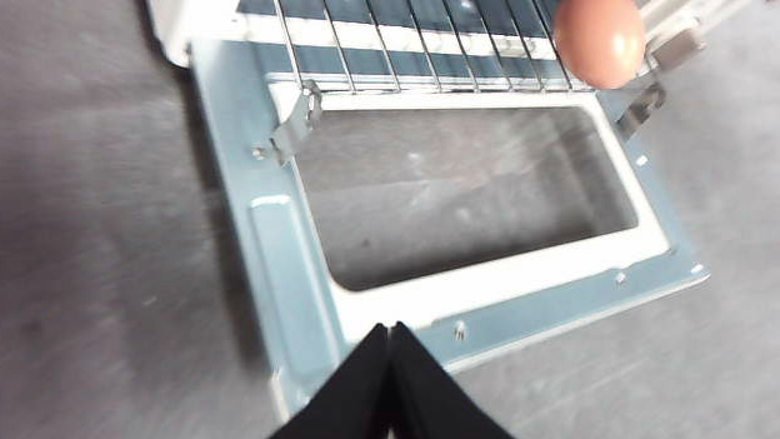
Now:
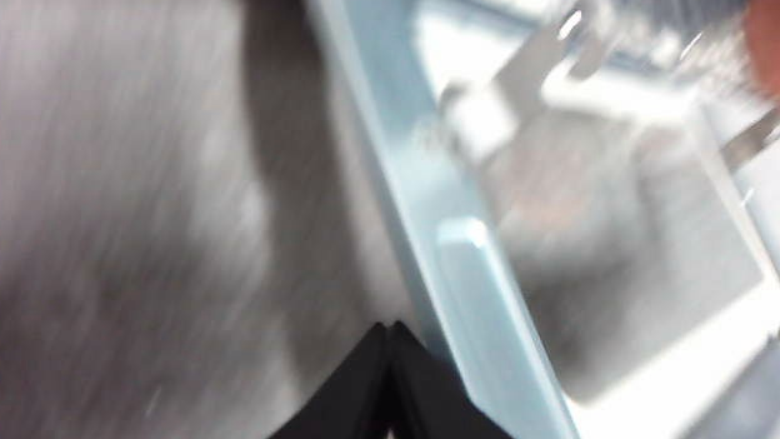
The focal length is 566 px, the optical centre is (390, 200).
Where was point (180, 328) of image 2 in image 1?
[195, 269]
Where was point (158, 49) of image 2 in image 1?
[174, 124]
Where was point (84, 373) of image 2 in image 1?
[143, 290]
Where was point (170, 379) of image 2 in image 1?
[191, 295]
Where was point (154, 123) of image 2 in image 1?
[174, 163]
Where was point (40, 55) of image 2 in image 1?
[111, 137]
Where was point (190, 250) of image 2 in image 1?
[199, 228]
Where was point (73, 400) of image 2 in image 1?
[138, 303]
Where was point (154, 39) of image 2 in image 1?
[172, 119]
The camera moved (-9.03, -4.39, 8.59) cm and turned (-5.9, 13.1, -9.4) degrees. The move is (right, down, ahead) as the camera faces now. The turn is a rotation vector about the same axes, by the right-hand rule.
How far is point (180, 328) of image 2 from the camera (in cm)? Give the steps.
Same point in image 1: (195, 269)
Lens distortion: small
Without the rotation = (195, 269) rotated by (5.9, -13.1, 9.4) degrees = (32, 167)
Shift in y = 167 - 328 = -161 px
Pixels from centre = 167 - 200 = -33 px
Depth = (focal length × move down - pixels from centre × move ahead) / shift = (566 × (-4.39) - (-33) × 8.59) / (-161) = (-2484.74 - (-283.47)) / (-161) = -2201.27 / (-161) = 13.7 cm
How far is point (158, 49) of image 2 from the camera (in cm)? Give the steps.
Same point in image 1: (174, 124)
Lens distortion: small
Without the rotation = (174, 124) rotated by (5.9, -13.1, 9.4) degrees = (25, -1)
Shift in x = 25 - 158 = -133 px
Pixels from centre = 25 - 390 = -365 px
Depth = (focal length × move right - pixels from centre × move ahead) / shift = (566 × (-9.03) - (-365) × 8.59) / (-133) = (-5110.98 - (-3135.35)) / (-133) = -1975.63 / (-133) = 14.9 cm
